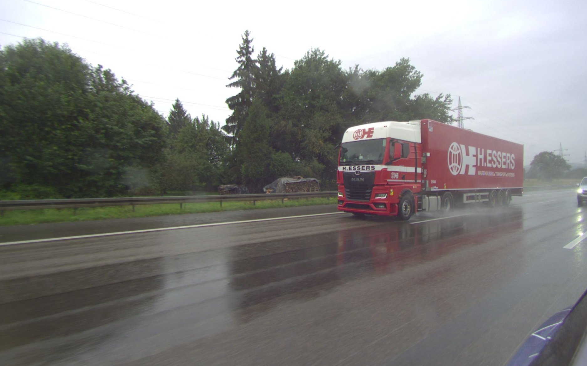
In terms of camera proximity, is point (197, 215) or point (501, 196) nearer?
point (197, 215)

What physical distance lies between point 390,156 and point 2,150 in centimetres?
1727

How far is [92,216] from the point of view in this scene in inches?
460

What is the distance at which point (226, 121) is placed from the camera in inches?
1465

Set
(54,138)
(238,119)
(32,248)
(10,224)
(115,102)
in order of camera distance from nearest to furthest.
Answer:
(32,248)
(10,224)
(54,138)
(115,102)
(238,119)

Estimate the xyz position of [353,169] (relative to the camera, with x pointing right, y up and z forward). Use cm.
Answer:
(242, 52, 1261)

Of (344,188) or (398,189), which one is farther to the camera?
(344,188)

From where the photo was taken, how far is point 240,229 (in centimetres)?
950

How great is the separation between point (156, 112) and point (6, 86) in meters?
7.05

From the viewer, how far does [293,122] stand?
3549 centimetres

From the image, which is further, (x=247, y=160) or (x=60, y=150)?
(x=247, y=160)

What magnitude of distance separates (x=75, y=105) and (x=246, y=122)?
654 inches

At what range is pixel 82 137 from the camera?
15.7m

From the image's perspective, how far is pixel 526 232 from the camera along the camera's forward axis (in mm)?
8996

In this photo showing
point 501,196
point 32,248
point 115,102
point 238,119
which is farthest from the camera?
point 238,119

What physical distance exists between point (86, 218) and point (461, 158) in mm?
16052

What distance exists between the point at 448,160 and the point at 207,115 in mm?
46062

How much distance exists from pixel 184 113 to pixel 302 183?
180 ft

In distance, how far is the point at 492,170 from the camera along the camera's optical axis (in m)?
17.5

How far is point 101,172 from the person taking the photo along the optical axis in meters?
15.7

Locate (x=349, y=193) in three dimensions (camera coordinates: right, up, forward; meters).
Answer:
(2.28, -0.43, 12.73)

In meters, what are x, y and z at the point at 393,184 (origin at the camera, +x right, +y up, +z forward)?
(3.69, -0.06, 11.50)

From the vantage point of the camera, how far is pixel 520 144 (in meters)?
20.3
